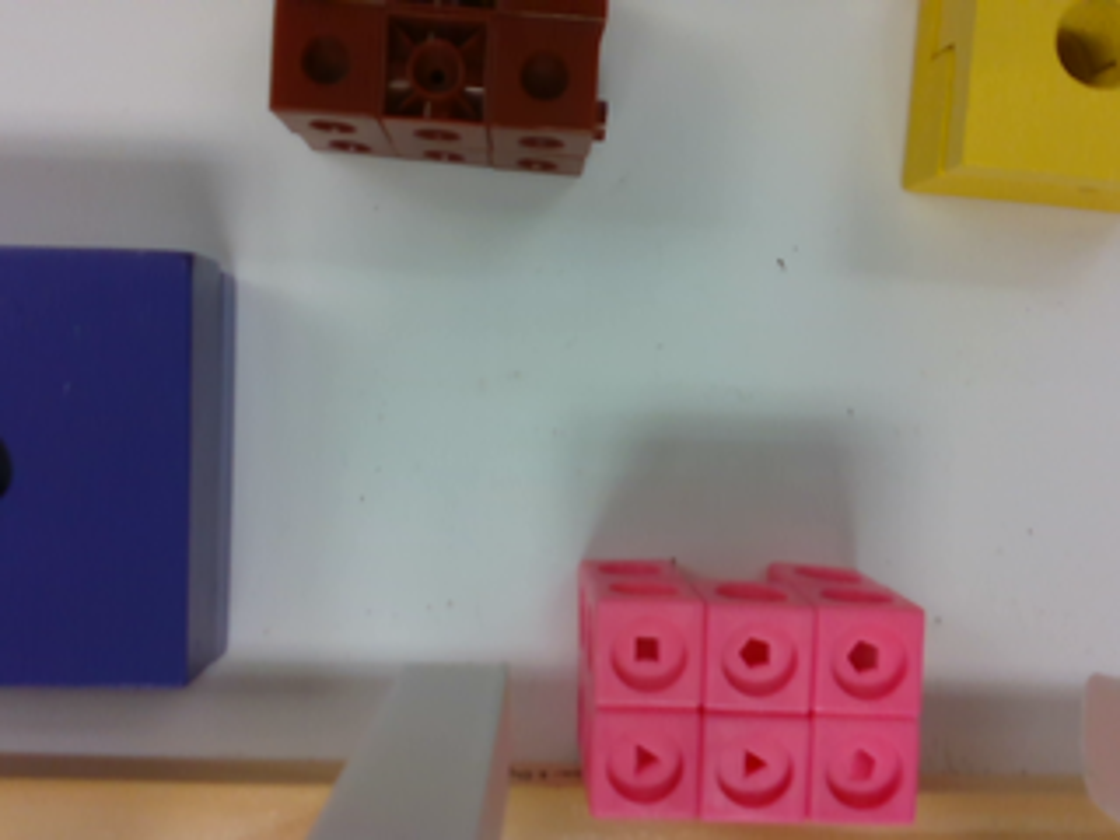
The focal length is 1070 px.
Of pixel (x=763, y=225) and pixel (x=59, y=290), pixel (x=763, y=225) is lower.
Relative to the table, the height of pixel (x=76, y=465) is 2.9 centimeters.
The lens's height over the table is 22.7 centimeters.
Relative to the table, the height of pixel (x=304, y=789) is 2.1 centimeters.
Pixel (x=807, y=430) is 0.0 centimeters above the table.
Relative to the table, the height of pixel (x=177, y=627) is 2.9 centimeters.
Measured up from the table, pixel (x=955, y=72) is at 2.1 centimeters.
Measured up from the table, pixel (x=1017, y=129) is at 2.9 centimeters.
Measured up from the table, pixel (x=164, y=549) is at 2.9 centimeters.
